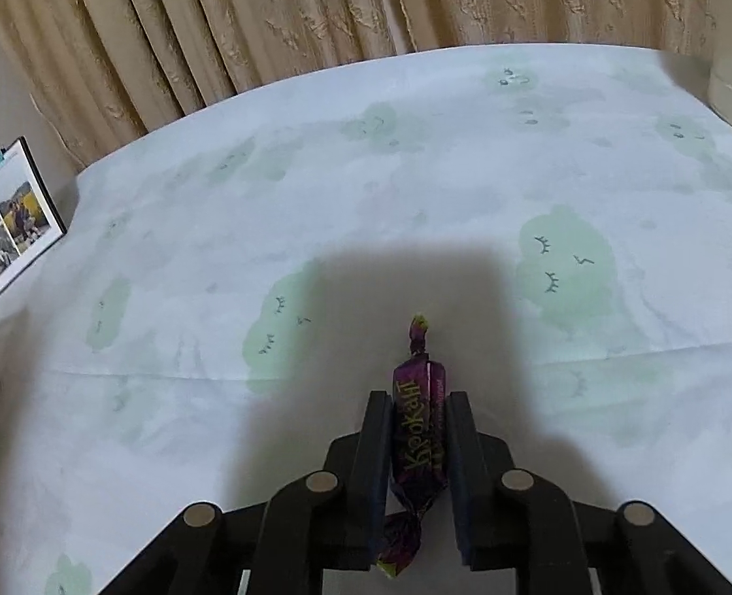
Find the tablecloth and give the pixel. (483, 172)
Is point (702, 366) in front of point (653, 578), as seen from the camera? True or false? false
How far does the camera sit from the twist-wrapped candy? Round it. 4 in
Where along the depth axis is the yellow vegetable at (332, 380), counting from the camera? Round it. no yellow vegetable in view
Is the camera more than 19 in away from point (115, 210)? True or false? false
